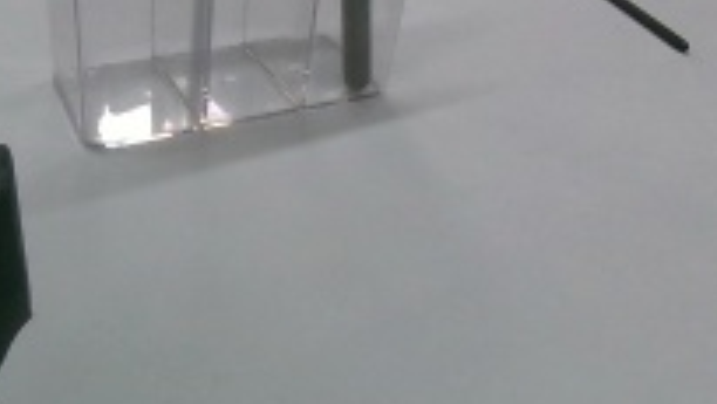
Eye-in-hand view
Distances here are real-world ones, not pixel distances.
* **straight-line distance the spot at column 100, row 307 to the spot at column 103, row 395:** 2.9 cm
* **the spot at column 188, row 82 depth value:** 26.2 cm
* **distance camera to the spot at column 54, row 349:** 19.9 cm
